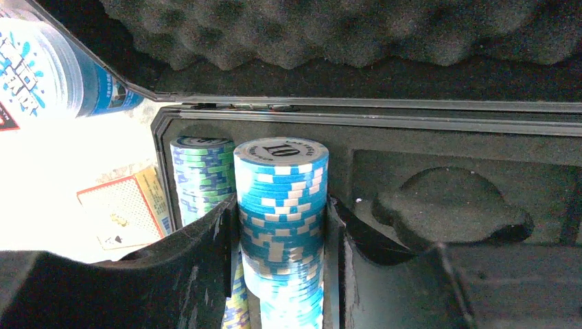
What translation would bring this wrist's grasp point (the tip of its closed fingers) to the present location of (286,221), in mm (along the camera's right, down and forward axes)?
(2, 5, -31)

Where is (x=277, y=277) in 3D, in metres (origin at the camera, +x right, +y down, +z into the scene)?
(-0.008, 0.050, 0.128)

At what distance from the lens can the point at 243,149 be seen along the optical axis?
0.422ft

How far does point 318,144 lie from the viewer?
135 mm

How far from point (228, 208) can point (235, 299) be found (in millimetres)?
98

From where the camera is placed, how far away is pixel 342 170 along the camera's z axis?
0.144m

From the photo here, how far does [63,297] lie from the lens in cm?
4.0

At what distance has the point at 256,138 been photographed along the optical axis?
15.7cm

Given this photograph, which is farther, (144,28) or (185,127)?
(185,127)

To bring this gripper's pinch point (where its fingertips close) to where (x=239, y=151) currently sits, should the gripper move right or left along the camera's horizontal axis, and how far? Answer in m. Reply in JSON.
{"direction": "left", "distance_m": 0.018}

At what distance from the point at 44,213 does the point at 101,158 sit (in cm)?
15.1

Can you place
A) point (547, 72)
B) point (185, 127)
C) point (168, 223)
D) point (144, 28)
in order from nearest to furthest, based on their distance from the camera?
point (547, 72) < point (144, 28) < point (185, 127) < point (168, 223)

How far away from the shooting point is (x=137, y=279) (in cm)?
5.1

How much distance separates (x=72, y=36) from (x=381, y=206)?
0.549 feet

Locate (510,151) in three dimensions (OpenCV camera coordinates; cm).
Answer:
(8.4, -0.4, 11.5)

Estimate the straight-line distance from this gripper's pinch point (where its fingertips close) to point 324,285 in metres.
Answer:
0.059

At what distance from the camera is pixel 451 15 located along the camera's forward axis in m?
0.101

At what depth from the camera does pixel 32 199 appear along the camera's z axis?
1.169 feet

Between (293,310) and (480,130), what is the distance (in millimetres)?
112

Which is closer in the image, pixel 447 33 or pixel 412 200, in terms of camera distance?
pixel 447 33

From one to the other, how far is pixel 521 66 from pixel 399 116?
46 mm

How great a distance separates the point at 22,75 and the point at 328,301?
0.756 ft

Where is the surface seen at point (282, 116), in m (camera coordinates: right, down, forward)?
(-0.007, -0.023, 0.145)

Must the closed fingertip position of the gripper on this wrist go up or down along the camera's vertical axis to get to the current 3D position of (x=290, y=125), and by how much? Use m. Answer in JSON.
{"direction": "up", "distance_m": 0.037}

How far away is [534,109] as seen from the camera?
0.106m

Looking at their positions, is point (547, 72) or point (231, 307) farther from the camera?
point (231, 307)

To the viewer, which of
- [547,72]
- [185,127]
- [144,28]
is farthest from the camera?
[185,127]
